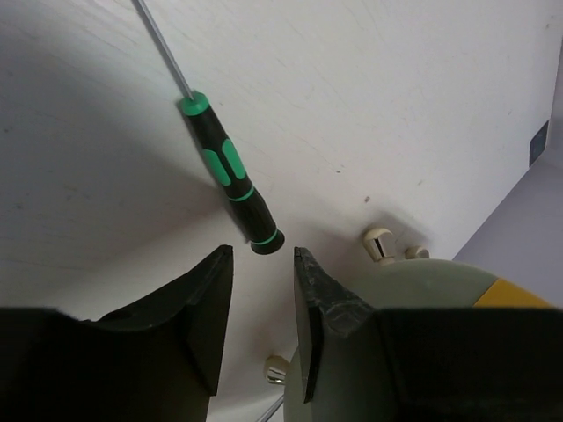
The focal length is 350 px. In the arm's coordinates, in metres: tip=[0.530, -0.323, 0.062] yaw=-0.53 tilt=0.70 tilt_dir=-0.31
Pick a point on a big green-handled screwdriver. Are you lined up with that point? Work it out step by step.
Big green-handled screwdriver: pixel (251, 211)
Going straight down, the gripper lands at: (217, 209)
Gap right in the image ≈ 0.011 m
Gap up in the image ≈ 0.001 m
Image right, in the arm's axes = (cos(yaw), sin(yaw)) = (cos(-0.53), sin(-0.53)) = (0.863, -0.506)
Image up, in the arm's axes = (-sin(yaw), cos(yaw)) = (0.506, 0.863)
Move = gap right * image right + gap up * image up = 0.011 * (0.863, -0.506) + 0.001 * (0.506, 0.863) = (0.010, -0.005) m
Goal = tip + move = (0.530, -0.323) + (0.010, -0.005) = (0.540, -0.328) m
Length of the move = sqrt(0.010^2 + (-0.005)^2) = 0.011 m
Lined up (within 0.02 m)? 0.011 < 0.02, so yes
